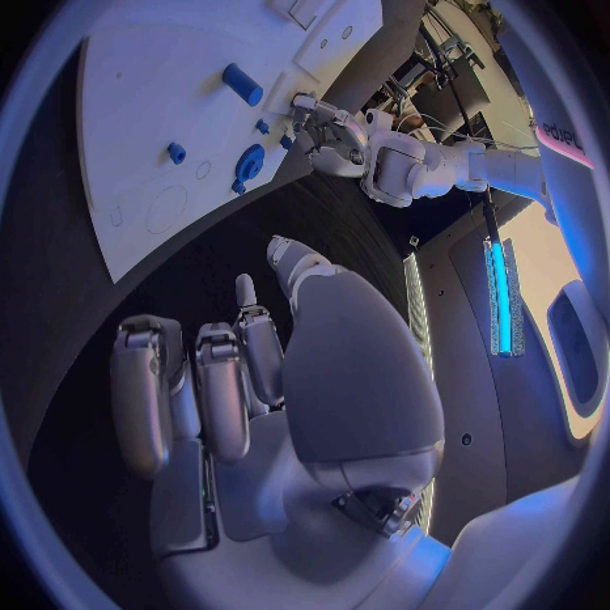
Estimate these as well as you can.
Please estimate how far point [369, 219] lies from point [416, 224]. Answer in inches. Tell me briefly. Taking depth into account, point [369, 219] and point [416, 224] are 35.8 in apart.
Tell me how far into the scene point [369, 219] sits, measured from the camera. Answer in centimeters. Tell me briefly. Relative to the camera, point [369, 219] sits at a depth of 231.4 cm.
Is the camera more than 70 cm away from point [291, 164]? Nope.
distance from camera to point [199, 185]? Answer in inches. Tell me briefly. Seen from the camera, point [199, 185] lies at a depth of 7.9 in.
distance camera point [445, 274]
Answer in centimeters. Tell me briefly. Relative to the camera, point [445, 274] sits at a depth of 185.7 cm.
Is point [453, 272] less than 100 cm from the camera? Nope.
